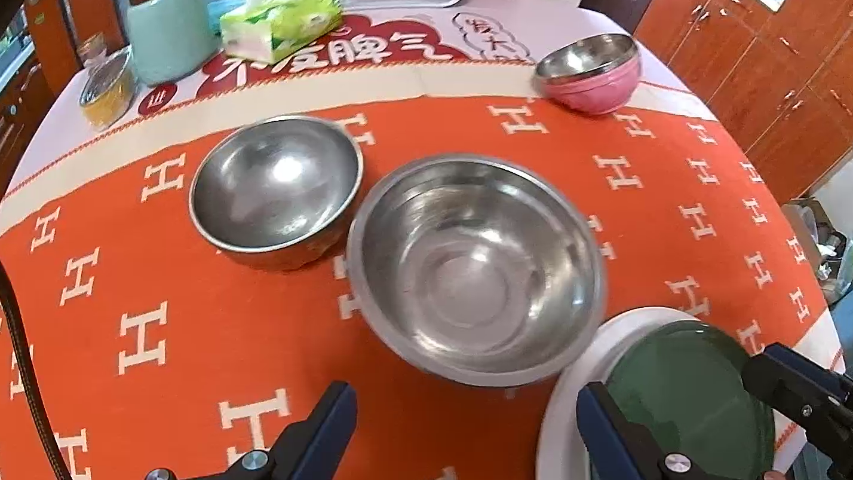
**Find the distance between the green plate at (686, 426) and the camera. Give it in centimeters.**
Estimated at 20.2 centimeters.

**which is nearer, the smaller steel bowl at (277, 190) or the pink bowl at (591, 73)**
The smaller steel bowl.

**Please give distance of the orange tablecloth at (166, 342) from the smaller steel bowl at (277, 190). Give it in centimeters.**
12.9 centimeters

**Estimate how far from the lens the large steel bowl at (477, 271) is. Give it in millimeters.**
Looks like 255 millimeters.

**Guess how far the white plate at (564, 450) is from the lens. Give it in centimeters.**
Its depth is about 19.5 centimeters.

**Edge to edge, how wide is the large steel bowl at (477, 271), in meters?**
0.150 meters

